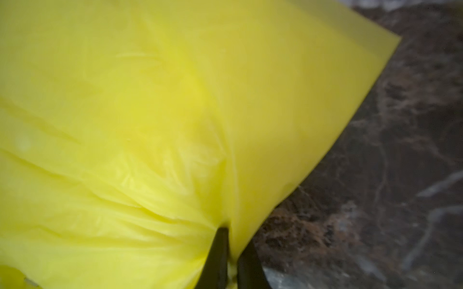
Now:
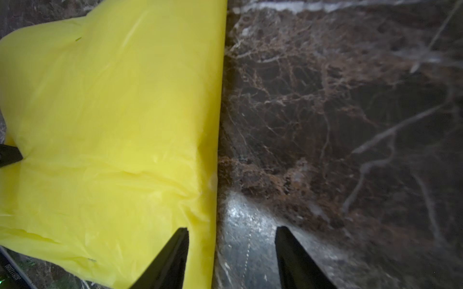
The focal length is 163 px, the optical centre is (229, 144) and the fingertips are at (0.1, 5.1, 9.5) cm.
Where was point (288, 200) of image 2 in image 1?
[330, 254]
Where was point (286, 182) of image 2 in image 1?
[328, 231]
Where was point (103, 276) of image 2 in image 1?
out of view
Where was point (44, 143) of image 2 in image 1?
out of view
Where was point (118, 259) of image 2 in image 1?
out of view
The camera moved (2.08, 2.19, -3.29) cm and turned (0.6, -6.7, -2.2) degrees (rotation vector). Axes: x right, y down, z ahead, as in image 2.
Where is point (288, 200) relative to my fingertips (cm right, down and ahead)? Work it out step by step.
Match in image 1: (330, 254)
Lens distortion: small
With the camera's turn undone = (330, 254) rotated by (-0.6, 6.7, 2.2) degrees = (355, 271)
Disparity in y = 271 - 200 = 71 px
Pixels from centre = 271 - 144 = 127 px
Depth = (focal length * move down - pixels from centre * move ahead) / disparity = (163 * 2.19 - 127 * (-3.29)) / 71 = (356.97 - (-417.83)) / 71 = 774.8 / 71 = 10.9 cm
Right of the camera ≈ 4.0 cm
Down from the camera ≈ 3.5 cm
Offset = (right, down, depth) - fingertips = (4.0, 3.5, 10.9) - (0.1, 5.1, 9.5) = (3.9, -1.6, 1.4) cm
Between the fingers? no
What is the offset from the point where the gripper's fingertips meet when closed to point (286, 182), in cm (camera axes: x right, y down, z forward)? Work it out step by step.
Match in image 1: (328, 231)
Lens distortion: small
With the camera's turn undone = (328, 231) rotated by (-0.6, 6.7, 2.2) degrees = (353, 245)
Disparity in x = 353 - 286 = 67 px
Pixels from centre = 353 - 229 = 124 px
Depth = (focal length * move right - pixels from centre * move ahead) / disparity = (163 * 2.08 - 124 * (-3.29)) / 67 = (339.04 - (-407.96)) / 67 = 747 / 67 = 11.1 cm
Right of the camera ≈ 3.9 cm
Down from the camera ≈ 2.4 cm
Offset = (right, down, depth) - fingertips = (3.9, 2.4, 11.1) - (0.1, 5.1, 9.5) = (3.8, -2.7, 1.6) cm
Between the fingers? no
